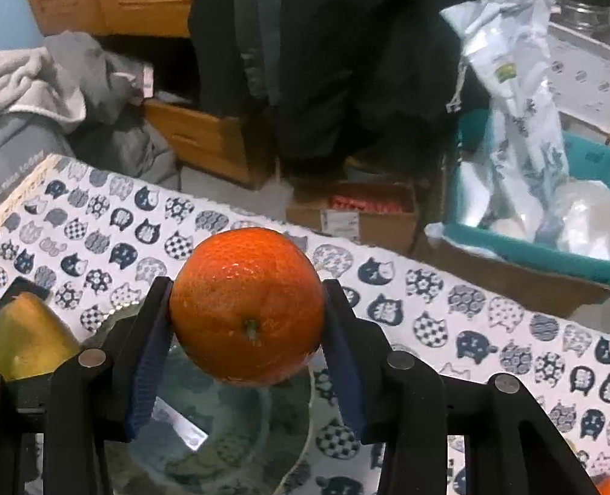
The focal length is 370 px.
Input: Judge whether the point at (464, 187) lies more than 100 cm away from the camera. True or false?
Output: false
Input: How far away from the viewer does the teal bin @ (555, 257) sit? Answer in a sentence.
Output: The depth of the teal bin @ (555, 257) is 43.4 cm.
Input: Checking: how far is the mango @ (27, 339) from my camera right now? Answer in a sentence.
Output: The z-distance from the camera to the mango @ (27, 339) is 15.2 cm.
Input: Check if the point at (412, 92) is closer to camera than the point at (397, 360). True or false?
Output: false
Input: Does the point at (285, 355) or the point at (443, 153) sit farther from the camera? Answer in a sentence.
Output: In this photo, of the point at (285, 355) and the point at (443, 153), the more distant one is the point at (443, 153).
